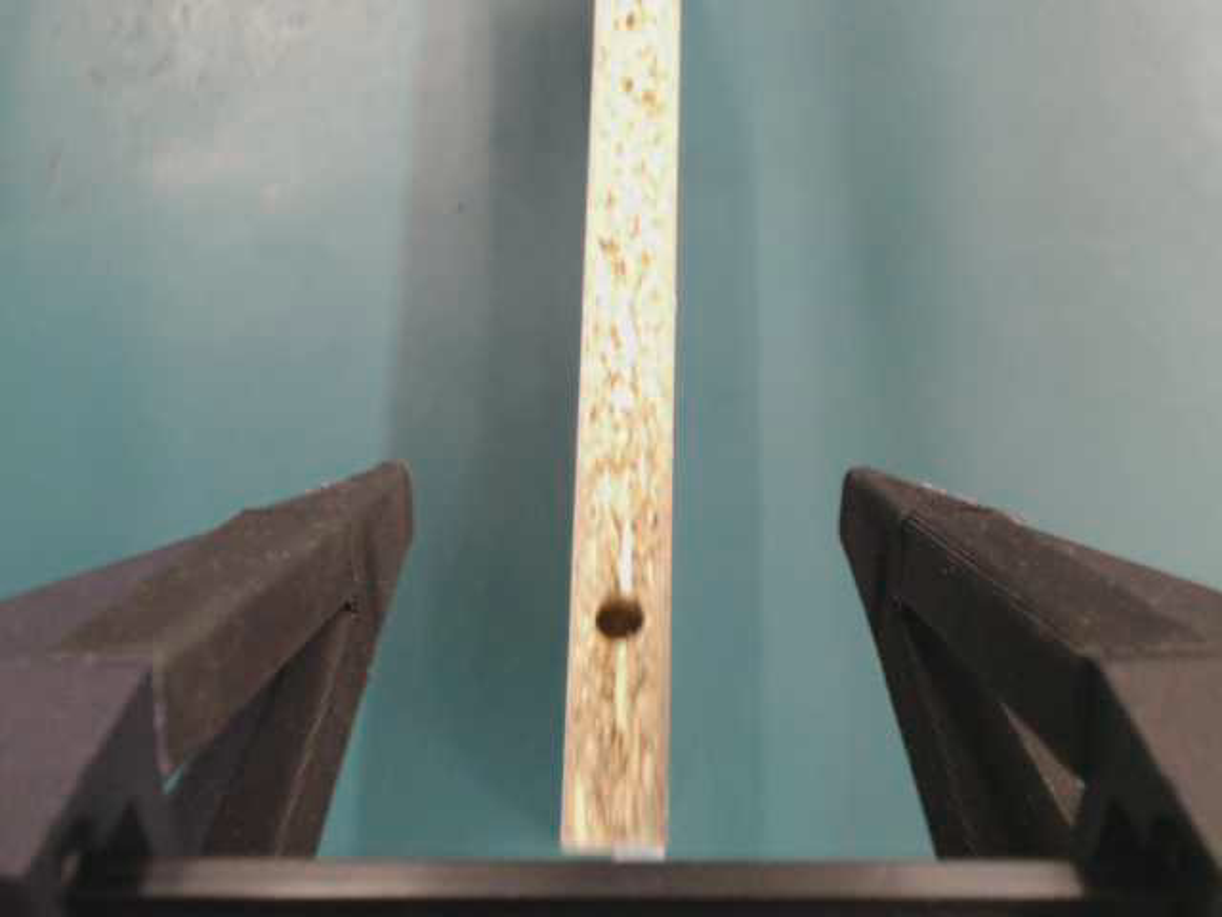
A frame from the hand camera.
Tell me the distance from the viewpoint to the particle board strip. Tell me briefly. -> The distance from the camera to the particle board strip is 173 mm.
